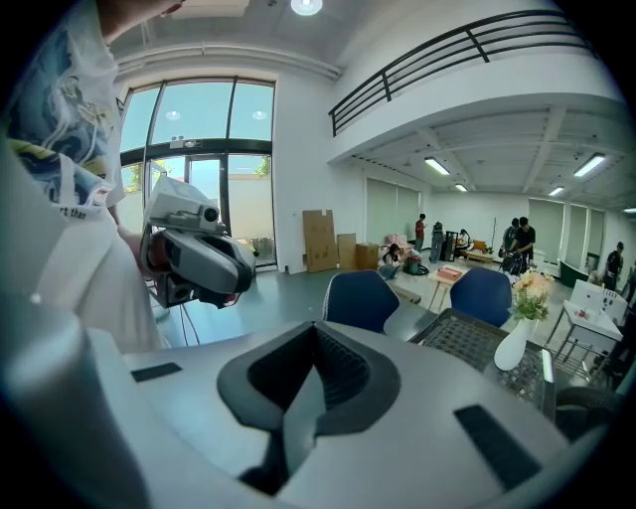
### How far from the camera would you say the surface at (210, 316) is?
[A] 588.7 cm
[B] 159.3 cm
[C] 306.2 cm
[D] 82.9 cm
[B] 159.3 cm

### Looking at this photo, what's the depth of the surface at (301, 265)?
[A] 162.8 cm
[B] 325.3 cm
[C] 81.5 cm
[B] 325.3 cm

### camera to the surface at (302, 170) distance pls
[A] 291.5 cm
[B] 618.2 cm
[A] 291.5 cm

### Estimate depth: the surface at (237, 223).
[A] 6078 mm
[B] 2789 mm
[B] 2789 mm

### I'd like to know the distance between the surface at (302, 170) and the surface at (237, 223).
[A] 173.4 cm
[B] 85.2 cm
[A] 173.4 cm

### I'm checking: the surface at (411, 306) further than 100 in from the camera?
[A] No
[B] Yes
[A] No

